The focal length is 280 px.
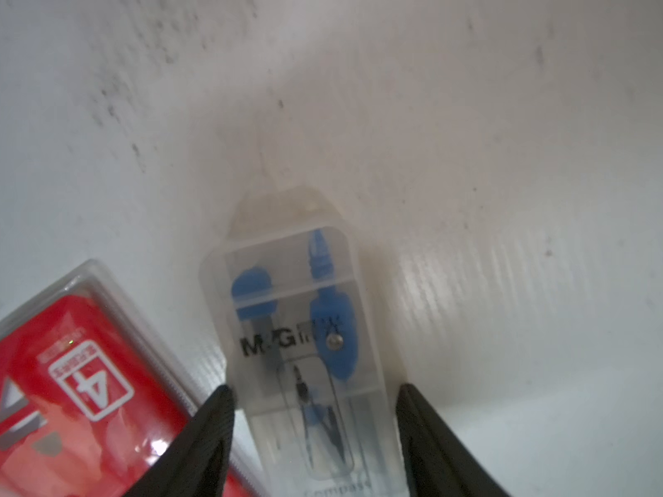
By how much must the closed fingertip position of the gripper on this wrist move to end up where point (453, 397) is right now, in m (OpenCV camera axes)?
(0.048, -0.003, 0.002)

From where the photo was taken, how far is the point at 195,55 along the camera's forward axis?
73mm

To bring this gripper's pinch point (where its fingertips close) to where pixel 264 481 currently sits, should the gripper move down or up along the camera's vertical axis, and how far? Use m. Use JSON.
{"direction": "down", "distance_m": 0.030}

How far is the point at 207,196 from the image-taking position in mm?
80

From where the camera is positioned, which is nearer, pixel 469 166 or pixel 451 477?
pixel 451 477

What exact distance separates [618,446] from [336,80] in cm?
14.4

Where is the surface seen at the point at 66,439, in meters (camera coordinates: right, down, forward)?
(-0.087, 0.058, 0.084)

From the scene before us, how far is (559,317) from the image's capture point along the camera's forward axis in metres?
0.093

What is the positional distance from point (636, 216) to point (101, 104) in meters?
0.156

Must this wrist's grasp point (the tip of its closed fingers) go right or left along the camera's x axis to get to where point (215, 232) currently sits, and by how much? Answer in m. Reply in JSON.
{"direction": "left", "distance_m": 0.028}

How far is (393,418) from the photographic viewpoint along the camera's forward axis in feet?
0.295

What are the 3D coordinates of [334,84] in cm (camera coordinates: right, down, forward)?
(0.1, -4.2, 7.7)

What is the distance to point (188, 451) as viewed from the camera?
0.192 feet

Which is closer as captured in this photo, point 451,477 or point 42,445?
point 451,477

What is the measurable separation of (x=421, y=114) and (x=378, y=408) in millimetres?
78

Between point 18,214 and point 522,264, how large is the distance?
0.152 meters

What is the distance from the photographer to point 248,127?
0.077 m

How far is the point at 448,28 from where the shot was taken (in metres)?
0.076

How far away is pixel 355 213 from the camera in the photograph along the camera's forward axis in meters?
0.084

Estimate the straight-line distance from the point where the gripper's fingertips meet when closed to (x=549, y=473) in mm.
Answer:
86

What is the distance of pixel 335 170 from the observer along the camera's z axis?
8.1 centimetres

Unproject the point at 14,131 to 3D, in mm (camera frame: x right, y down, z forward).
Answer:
(-91, -31, 72)

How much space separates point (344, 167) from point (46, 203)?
9.0 centimetres

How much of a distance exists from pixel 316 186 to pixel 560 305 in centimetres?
8.2
